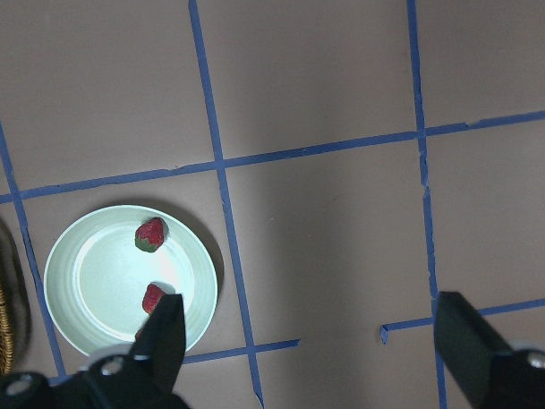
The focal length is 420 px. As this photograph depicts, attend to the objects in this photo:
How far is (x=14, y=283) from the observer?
0.50 m

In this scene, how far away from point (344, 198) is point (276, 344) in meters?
0.20

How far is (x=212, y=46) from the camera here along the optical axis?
0.46 m

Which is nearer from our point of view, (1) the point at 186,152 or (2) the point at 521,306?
(1) the point at 186,152

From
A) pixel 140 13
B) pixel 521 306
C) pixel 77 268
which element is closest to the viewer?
pixel 140 13

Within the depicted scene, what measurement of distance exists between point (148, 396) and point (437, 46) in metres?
0.49

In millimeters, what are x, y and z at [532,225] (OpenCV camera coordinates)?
(321, 27, 512)

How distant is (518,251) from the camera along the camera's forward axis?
51.7 centimetres

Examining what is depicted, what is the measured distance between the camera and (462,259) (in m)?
0.52

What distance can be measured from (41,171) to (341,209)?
0.35 metres

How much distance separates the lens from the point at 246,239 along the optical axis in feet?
1.65

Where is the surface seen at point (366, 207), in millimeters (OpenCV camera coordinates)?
(112, 3, 499)

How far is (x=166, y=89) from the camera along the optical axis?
46.8cm

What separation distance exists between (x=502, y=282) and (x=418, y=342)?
5.13 inches

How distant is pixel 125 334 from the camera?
513 millimetres

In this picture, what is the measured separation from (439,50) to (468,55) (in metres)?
0.03

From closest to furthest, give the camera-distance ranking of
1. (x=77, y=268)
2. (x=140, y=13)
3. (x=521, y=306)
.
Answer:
(x=140, y=13) < (x=77, y=268) < (x=521, y=306)

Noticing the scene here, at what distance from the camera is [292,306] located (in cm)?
51.9

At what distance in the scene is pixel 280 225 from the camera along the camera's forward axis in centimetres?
50.0

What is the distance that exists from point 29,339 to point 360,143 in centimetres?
46.6

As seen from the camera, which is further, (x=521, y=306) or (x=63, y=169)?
(x=521, y=306)

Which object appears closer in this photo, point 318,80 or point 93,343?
point 318,80

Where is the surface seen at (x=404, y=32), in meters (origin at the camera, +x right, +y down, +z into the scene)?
(0.148, -0.192, 0.465)
